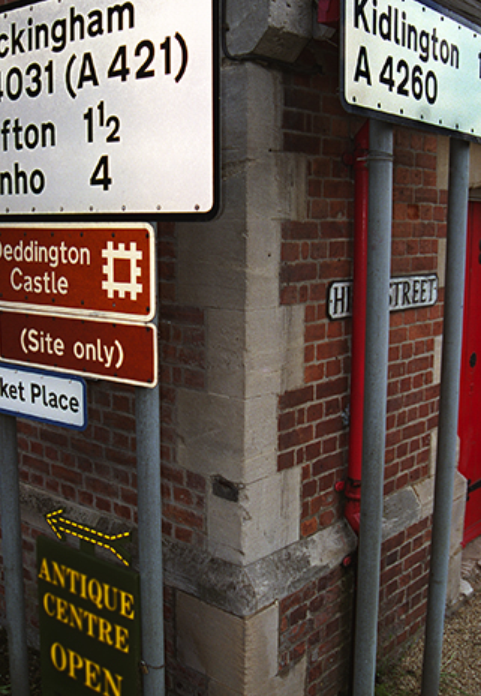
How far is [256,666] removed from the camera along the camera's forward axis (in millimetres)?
2877

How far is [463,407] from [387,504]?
1.62m

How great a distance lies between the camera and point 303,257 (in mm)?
2908

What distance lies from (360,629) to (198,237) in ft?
5.37

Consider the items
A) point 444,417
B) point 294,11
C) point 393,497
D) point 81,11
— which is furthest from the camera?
point 393,497

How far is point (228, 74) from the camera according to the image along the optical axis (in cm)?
264

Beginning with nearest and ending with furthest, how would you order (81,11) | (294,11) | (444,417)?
(81,11) < (294,11) < (444,417)

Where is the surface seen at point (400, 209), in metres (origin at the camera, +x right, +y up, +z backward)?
(0.77, 0.67, -3.45)

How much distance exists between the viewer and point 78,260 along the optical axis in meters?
2.35

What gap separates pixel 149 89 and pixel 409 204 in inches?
73.0

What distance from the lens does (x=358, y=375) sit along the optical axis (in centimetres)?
320

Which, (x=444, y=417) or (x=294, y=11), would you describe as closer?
(x=294, y=11)

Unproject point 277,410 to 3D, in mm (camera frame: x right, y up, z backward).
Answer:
(151, -252, -2898)

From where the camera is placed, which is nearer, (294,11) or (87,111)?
(87,111)

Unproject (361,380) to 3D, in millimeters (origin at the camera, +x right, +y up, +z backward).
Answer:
(544, -144, -3210)

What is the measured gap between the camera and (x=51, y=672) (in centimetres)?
289

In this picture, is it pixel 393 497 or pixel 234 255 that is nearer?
pixel 234 255

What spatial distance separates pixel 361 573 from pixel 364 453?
468 millimetres

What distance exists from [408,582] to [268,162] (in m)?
2.38

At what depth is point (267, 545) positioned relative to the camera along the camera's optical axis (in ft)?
9.59

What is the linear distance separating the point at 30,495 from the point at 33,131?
2094 mm

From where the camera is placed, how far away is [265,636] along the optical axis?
290 cm

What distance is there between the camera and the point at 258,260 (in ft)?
8.82
